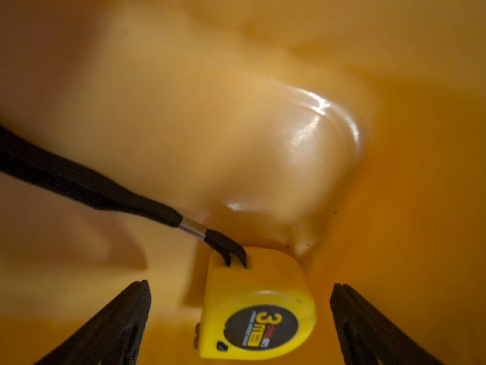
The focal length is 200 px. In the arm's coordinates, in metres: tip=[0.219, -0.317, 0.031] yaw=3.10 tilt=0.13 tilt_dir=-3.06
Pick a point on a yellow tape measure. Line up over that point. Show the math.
Yellow tape measure: pixel (258, 317)
Where the gripper would land: (243, 295)
Gap right in the image ≈ 0.006 m
Gap up in the image ≈ -0.005 m
Image right, in the arm's axes = (cos(yaw), sin(yaw)) = (cos(3.10), sin(3.10)) = (-0.999, 0.042)
Image up, in the arm's axes = (-sin(yaw), cos(yaw)) = (-0.042, -0.999)
Move = gap right * image right + gap up * image up = 0.006 * (-0.999, 0.042) + (-0.005) * (-0.042, -0.999) = (-0.006, 0.005) m
Goal = tip + move = (0.219, -0.317) + (-0.006, 0.005) = (0.213, -0.312) m
Distance to move = sqrt((-0.006)^2 + 0.005^2) = 0.008 m
Lined up already (within 0.02 m)? 0.008 < 0.02, so yes
